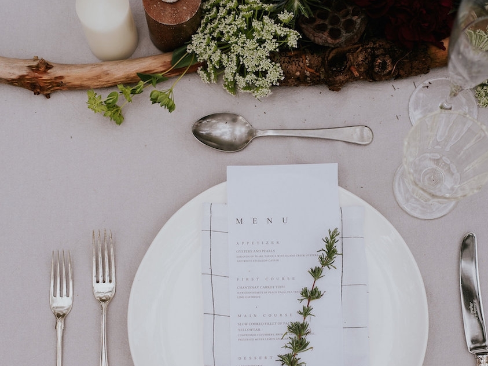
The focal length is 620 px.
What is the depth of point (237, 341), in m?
0.572
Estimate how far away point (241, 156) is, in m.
0.610
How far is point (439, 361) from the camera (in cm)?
58.6
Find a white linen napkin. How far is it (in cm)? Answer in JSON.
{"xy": [222, 322], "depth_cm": 57.3}
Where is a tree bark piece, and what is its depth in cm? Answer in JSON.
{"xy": [161, 63], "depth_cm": 60.3}
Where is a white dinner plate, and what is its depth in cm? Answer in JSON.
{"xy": [184, 328], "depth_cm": 57.4}
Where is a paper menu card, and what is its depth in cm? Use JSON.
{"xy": [265, 313], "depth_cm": 57.4}
